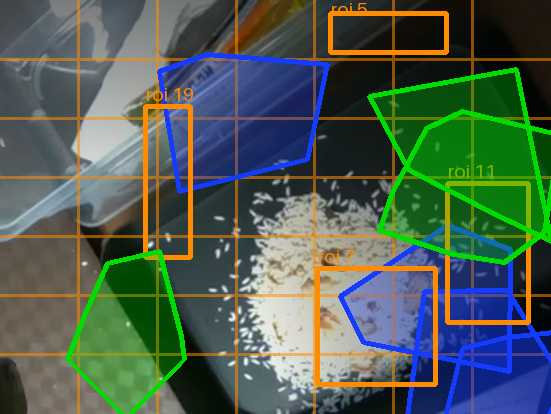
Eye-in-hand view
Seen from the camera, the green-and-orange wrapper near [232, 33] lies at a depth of 12 inches.
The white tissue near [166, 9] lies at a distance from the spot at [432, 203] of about 8 inches.
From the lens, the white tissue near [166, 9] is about 12 inches away.
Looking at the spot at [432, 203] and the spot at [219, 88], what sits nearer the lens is the spot at [219, 88].
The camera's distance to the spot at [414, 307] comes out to 13 inches.
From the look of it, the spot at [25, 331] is 16 inches from the camera.
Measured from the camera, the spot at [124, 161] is 11 inches away.
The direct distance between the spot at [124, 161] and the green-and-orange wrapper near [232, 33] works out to 4 inches.
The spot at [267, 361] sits 14 inches from the camera.
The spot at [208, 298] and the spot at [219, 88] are 6 inches apart.
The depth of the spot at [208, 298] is 14 inches.
